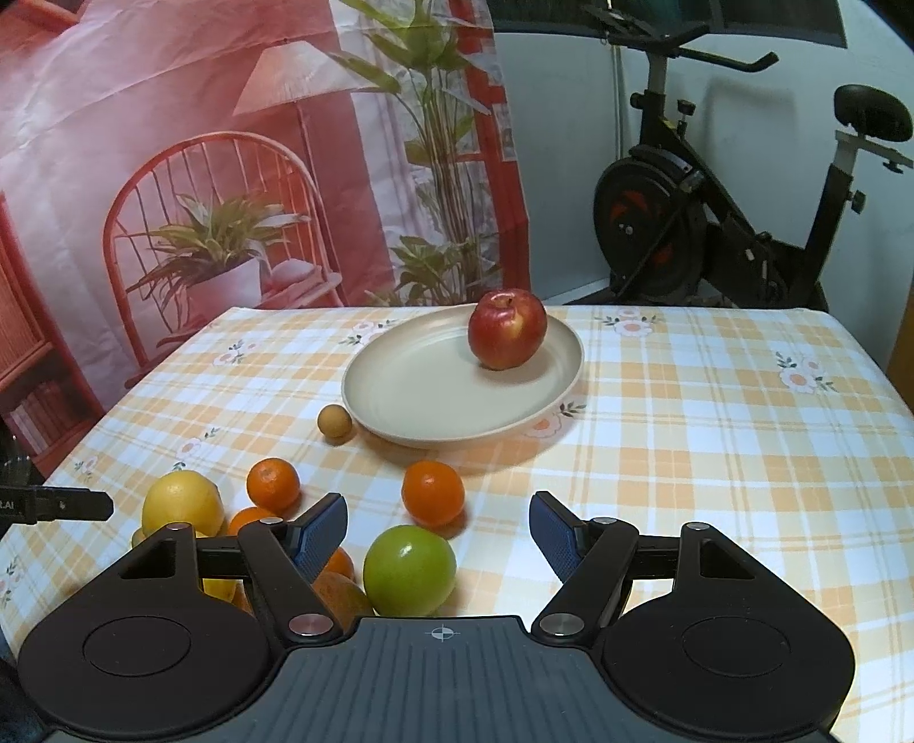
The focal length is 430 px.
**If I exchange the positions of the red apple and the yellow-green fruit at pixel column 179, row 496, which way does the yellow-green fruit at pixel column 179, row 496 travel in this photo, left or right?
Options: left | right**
right

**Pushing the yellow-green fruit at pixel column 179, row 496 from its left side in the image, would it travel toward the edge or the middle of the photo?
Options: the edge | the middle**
the middle

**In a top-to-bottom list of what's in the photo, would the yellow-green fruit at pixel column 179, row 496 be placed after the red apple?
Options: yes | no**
yes

